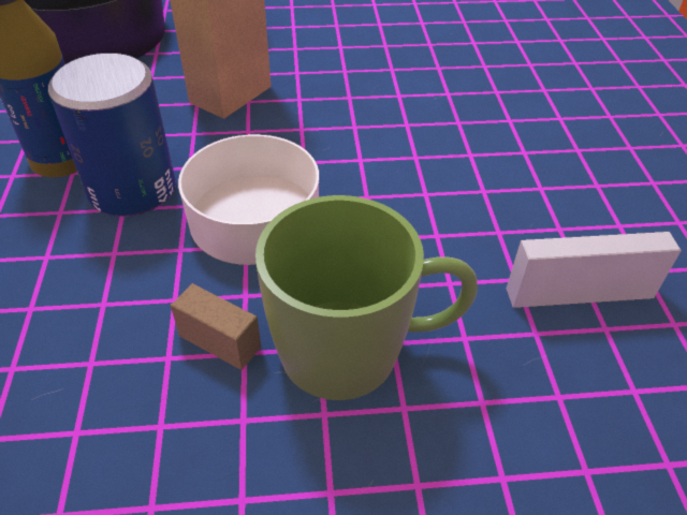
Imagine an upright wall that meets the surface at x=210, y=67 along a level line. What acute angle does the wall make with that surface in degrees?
1
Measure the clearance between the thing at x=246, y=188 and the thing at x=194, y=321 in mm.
52
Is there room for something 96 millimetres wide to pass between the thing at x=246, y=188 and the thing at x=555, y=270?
Yes.
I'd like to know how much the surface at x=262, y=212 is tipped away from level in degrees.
0
